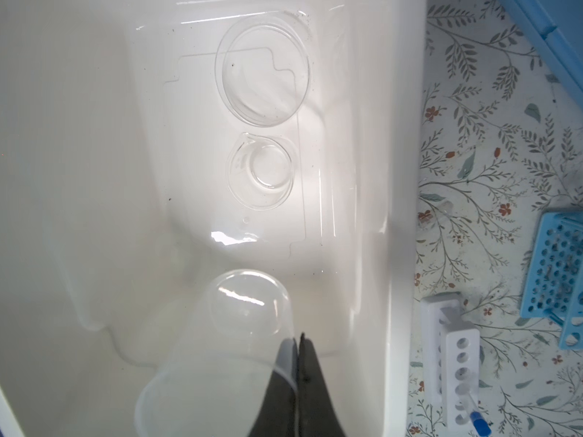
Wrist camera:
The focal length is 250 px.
Prompt: Would you say the point at (199, 18) or the white bin seen at (74, 151) is farther from the camera?
Response: the point at (199, 18)

Prompt: Find the depth of the point at (501, 111).
Response: 24.8 cm

Prompt: Less than 20 cm between the lens and the point at (486, 264)?
Response: nope

Prompt: Need depth of the point at (86, 416) from the camera.
Response: 18.5 cm

Prompt: Estimate the camera's range to the point at (499, 342).
Response: 32.3 cm

Prompt: Guess how far the point at (412, 272) is from the lens.
Response: 11.4 cm

